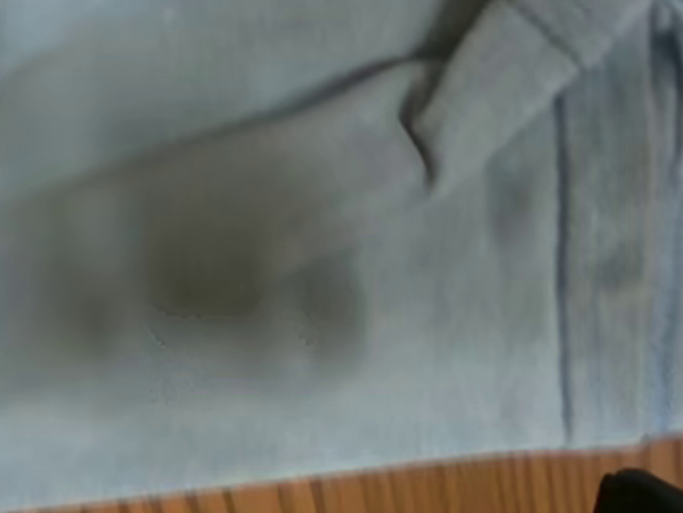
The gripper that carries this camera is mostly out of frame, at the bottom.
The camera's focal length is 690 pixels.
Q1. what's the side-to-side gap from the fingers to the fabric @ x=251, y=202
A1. left: 0.5 centimeters

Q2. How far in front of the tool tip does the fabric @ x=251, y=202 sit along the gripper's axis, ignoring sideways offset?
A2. approximately 6.2 centimeters

